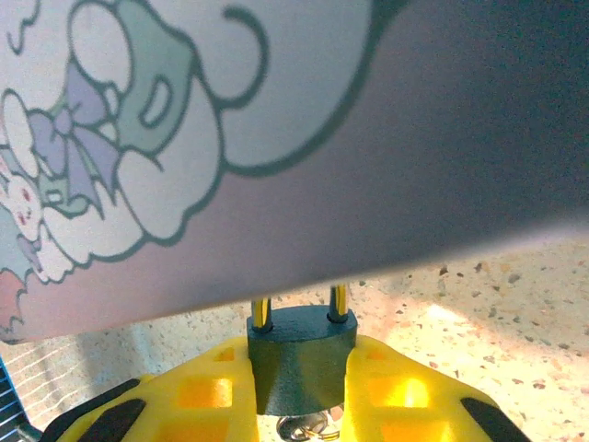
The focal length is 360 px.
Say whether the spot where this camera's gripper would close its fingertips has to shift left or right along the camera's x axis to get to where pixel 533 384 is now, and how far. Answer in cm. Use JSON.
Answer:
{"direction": "right", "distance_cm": 6.2}

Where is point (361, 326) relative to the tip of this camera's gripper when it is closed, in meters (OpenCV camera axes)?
(0.021, 0.000, 0.028)

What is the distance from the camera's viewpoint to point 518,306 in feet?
0.30

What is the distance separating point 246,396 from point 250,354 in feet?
0.04

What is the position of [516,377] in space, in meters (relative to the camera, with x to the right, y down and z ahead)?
(0.060, 0.042, 0.097)

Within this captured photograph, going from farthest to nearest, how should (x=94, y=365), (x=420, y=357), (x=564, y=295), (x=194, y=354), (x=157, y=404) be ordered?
(x=94, y=365) > (x=194, y=354) > (x=420, y=357) > (x=564, y=295) > (x=157, y=404)

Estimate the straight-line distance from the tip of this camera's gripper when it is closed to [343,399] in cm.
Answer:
2.2

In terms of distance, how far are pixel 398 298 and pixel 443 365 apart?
24 mm

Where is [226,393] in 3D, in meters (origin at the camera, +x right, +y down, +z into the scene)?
(-0.014, 0.033, 0.070)

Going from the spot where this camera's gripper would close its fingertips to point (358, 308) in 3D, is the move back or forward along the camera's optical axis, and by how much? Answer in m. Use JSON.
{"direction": "forward", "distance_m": 0.027}

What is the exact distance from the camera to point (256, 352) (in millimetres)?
76

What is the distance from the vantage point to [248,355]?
0.257ft

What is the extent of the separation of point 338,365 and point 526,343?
2.11 inches

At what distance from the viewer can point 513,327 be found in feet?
0.31

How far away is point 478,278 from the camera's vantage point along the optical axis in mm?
95

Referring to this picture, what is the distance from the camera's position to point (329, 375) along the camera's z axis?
0.233ft

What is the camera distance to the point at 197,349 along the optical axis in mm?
183

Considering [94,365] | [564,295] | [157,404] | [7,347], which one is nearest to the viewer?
[157,404]

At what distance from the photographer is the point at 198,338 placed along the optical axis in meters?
0.18

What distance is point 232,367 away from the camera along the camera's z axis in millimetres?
75

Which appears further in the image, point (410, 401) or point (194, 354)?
point (194, 354)

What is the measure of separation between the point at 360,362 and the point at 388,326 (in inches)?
1.68

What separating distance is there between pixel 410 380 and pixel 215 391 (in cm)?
3.7

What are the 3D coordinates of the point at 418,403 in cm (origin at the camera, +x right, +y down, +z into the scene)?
(2.1, 3.1, 6.3)

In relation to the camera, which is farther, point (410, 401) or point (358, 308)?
point (358, 308)

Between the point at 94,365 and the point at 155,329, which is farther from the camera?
the point at 94,365
